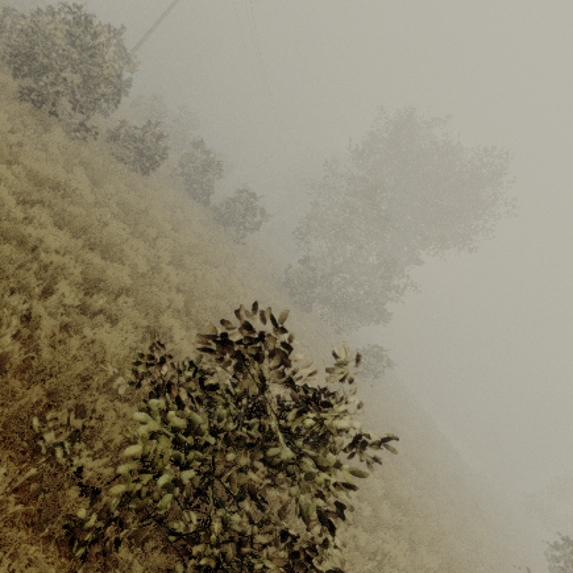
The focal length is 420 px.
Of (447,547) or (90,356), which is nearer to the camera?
(90,356)

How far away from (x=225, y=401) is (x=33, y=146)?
31.0 ft

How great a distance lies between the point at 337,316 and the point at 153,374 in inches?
866

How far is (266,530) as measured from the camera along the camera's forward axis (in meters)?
3.59

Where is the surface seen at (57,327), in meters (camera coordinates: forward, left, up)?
(5.24, 3.04, -0.54)

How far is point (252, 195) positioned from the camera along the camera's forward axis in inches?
946

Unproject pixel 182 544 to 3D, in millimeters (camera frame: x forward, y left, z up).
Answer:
(4296, 1145, -2832)

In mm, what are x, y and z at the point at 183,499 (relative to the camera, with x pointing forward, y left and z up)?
(4189, 1094, -2262)

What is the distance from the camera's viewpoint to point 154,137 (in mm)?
16153

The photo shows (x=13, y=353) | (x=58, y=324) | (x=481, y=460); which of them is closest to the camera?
(x=13, y=353)

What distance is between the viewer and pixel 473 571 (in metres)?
12.6

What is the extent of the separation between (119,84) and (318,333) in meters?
15.6

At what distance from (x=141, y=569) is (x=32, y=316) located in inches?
137

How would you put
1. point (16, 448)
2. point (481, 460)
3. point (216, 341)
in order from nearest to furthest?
point (216, 341) < point (16, 448) < point (481, 460)

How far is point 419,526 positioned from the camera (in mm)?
10542

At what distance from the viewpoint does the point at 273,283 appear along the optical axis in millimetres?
23793

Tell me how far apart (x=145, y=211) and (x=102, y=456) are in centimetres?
1091

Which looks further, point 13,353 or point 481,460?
point 481,460

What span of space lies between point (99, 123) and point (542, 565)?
3346 centimetres

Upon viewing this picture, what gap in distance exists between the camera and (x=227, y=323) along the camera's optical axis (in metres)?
3.75

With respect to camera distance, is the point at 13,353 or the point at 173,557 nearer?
the point at 173,557

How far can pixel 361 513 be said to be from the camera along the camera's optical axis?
9142 millimetres

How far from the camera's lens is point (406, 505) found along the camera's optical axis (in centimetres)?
1171
